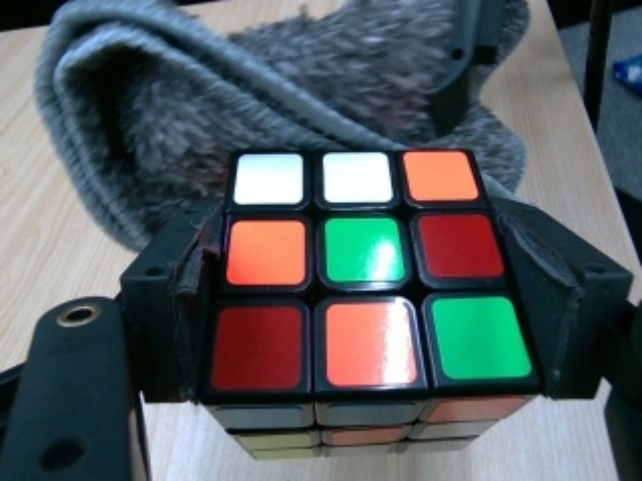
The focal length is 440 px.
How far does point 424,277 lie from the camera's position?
0.269ft

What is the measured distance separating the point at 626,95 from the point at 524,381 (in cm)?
146.6

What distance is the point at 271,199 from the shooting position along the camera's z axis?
91mm

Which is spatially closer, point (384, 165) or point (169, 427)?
point (384, 165)

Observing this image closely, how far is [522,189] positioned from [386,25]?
164 millimetres

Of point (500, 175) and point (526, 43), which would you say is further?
point (526, 43)

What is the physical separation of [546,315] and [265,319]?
0.048m

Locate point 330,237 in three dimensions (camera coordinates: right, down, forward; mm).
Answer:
(2, -1, 87)

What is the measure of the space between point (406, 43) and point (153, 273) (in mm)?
80

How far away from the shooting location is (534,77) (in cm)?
29.3

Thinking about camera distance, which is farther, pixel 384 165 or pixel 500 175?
pixel 500 175

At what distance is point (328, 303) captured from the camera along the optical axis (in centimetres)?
7.9

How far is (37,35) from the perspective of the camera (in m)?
0.486

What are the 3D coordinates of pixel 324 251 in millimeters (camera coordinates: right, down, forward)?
(1, 2, 86)

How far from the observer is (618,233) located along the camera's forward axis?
212mm

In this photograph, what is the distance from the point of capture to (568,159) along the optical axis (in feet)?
0.805

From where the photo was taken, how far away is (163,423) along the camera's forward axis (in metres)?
0.199

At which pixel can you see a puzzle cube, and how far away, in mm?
(364, 269), 84 mm
